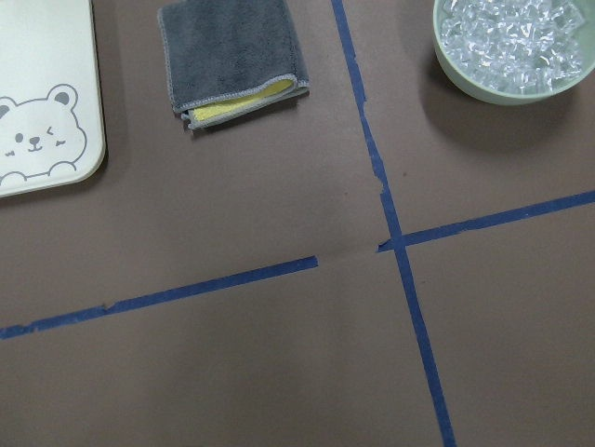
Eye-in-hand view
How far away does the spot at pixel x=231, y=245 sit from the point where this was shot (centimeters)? That's 38.2 centimeters.
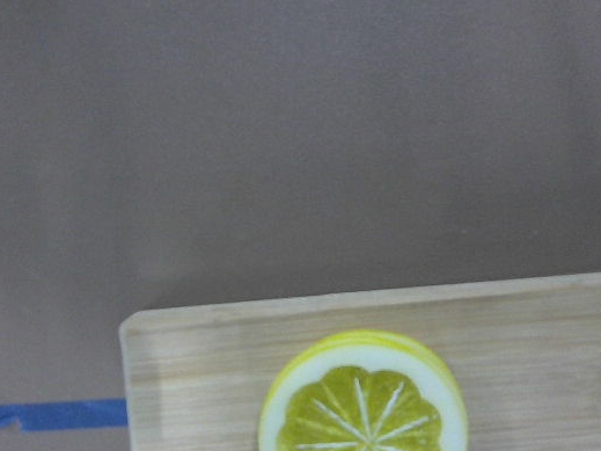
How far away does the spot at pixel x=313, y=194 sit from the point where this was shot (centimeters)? That's 18.5 centimeters.
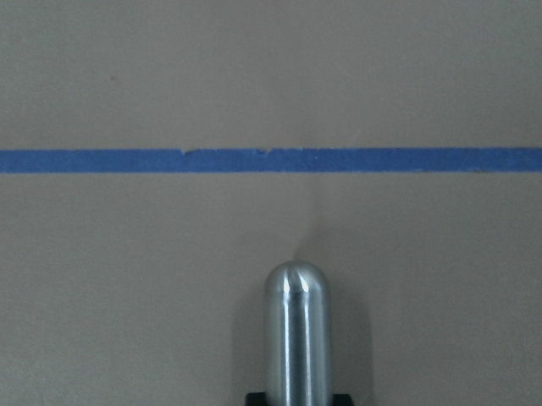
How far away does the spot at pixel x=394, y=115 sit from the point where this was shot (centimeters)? That's 15.9 centimeters.
